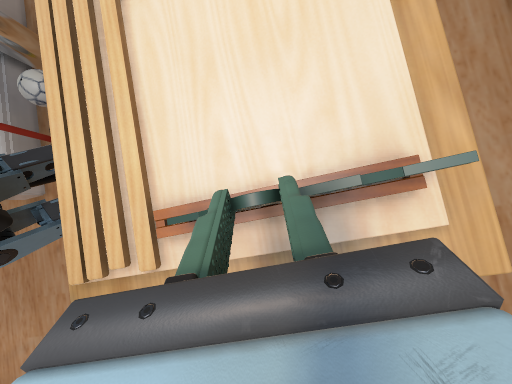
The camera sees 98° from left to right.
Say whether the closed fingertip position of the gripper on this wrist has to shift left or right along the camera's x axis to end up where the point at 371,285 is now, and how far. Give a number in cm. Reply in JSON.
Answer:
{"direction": "right", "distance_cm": 2.7}

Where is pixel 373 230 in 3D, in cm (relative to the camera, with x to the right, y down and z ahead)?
(15.0, 4.9, 28.7)

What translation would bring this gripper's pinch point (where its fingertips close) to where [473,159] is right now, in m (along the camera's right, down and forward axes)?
(0.155, -0.026, 0.007)

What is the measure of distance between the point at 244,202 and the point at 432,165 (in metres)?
0.146

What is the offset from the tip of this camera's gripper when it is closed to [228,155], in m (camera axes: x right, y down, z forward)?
(-0.040, -0.056, 0.176)

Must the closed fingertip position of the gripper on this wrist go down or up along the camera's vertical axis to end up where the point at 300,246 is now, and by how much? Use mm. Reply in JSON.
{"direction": "down", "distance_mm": 19}

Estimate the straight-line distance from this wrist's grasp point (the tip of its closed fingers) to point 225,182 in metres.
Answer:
0.181

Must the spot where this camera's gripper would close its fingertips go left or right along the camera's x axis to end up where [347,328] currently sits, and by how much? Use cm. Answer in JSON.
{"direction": "right", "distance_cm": 1.9}

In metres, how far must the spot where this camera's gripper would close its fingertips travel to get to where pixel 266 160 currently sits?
0.172

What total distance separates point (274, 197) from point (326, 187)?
0.181ft

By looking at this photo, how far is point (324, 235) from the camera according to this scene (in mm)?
89

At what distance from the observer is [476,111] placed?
3.360ft

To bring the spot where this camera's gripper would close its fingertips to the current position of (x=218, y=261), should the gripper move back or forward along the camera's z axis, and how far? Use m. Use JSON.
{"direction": "back", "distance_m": 0.053}

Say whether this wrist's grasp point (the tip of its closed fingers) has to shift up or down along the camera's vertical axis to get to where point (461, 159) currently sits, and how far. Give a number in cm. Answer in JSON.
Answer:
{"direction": "up", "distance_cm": 2.6}

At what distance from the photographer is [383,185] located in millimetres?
267

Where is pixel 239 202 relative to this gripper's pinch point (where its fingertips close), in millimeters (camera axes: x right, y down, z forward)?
(-10, 4, -17)

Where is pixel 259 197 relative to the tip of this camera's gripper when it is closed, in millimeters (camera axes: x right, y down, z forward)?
(2, 1, -20)

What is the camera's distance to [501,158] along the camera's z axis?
997 mm

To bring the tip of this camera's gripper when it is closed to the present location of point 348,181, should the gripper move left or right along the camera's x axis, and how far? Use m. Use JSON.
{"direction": "right", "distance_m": 0.068}
